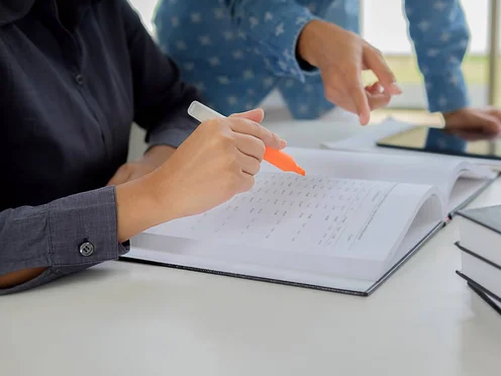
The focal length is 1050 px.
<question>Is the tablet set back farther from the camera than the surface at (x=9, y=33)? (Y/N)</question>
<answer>Y</answer>
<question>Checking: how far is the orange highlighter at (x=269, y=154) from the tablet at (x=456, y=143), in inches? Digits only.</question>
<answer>15.5</answer>
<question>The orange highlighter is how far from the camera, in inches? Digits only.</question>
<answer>40.1</answer>
